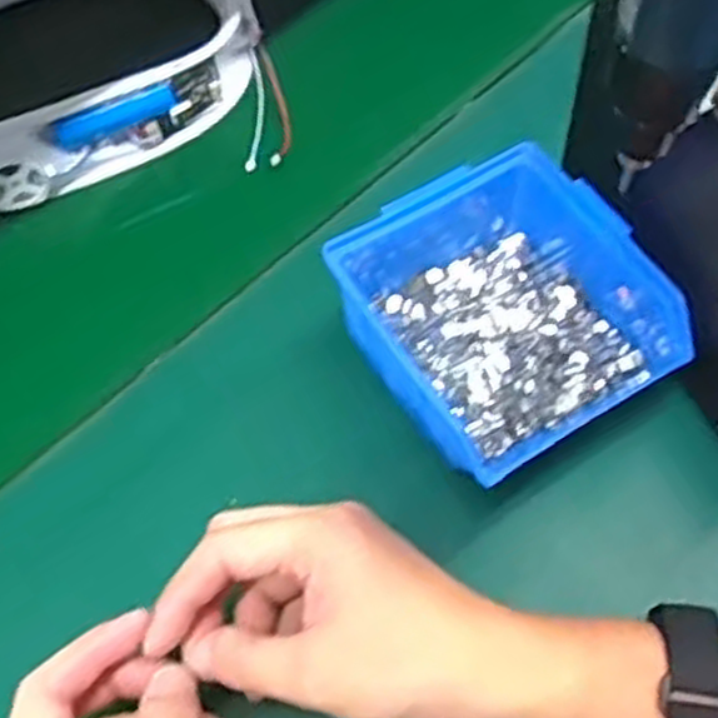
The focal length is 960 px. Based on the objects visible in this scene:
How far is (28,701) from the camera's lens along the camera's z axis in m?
0.330

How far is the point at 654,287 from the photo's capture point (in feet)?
1.429

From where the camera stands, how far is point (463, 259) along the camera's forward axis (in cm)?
49.7

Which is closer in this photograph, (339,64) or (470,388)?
(470,388)

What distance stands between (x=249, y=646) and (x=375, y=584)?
5.2cm

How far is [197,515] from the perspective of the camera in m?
0.503

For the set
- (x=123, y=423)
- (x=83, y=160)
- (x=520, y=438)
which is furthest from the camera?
(x=83, y=160)

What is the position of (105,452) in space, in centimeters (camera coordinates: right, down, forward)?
(-12.7, 4.7, 49.0)

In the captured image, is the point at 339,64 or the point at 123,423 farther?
the point at 339,64

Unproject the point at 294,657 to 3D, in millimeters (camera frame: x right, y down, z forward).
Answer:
(-23, 105, 334)

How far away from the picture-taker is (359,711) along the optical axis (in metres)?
0.331

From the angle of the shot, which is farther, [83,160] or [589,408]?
[83,160]

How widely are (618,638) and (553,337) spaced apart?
169 mm

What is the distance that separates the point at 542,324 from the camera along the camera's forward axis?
0.471 metres

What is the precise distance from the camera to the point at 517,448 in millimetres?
430

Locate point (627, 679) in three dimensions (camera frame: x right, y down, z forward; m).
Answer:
(0.095, 0.114, 0.327)

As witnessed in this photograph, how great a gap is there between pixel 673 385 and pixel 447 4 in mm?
261

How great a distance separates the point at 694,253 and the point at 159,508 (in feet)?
0.953

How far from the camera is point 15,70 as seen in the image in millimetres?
713

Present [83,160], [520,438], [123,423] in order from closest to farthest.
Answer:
[520,438] < [123,423] < [83,160]

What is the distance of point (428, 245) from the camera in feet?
1.646

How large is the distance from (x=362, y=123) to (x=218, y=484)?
23.3 centimetres

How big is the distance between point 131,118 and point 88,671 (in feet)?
1.069
